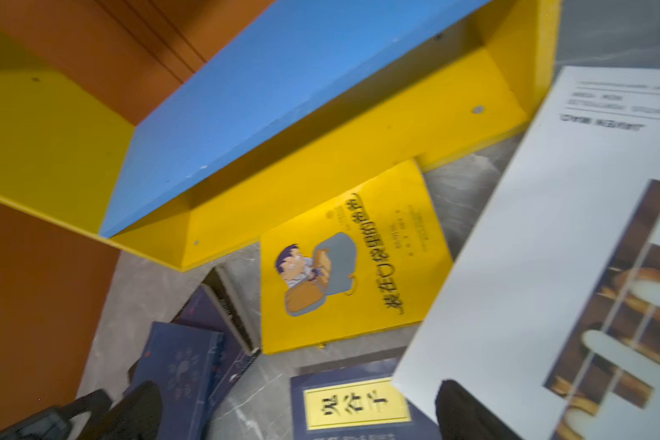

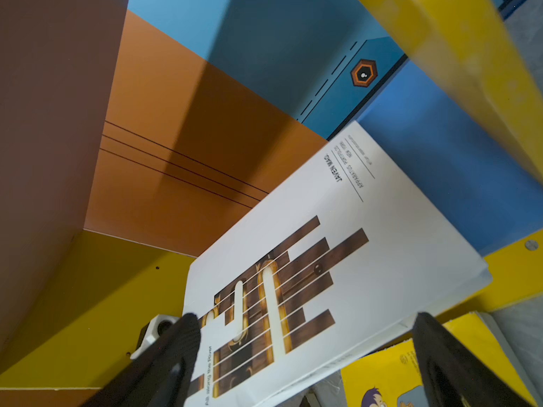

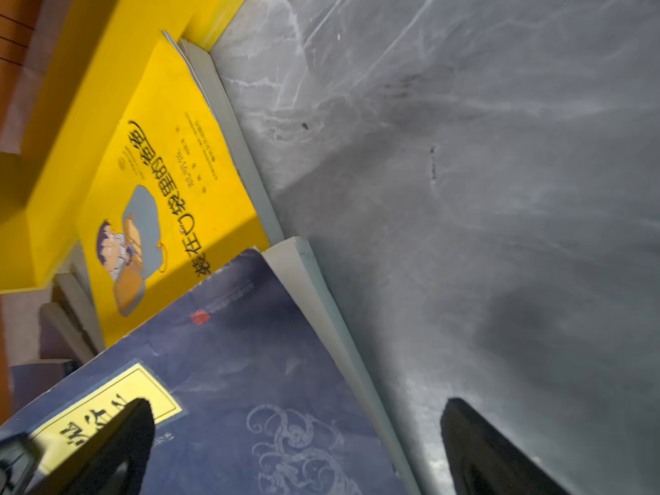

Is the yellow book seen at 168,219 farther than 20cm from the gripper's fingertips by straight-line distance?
no

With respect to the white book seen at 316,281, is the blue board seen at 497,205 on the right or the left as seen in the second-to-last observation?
right

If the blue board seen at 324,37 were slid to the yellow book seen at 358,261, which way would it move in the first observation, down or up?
down

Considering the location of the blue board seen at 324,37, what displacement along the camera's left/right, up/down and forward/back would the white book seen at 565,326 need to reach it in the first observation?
left 13.9cm, then up 21.0cm, then forward 7.1cm

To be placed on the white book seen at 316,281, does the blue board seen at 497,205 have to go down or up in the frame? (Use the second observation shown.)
down

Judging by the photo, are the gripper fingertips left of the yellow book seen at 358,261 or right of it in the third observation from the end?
left

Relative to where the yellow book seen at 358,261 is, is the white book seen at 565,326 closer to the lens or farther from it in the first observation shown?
closer

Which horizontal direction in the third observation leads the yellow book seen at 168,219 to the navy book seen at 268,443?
right

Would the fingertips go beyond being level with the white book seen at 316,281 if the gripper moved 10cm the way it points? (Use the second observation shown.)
yes

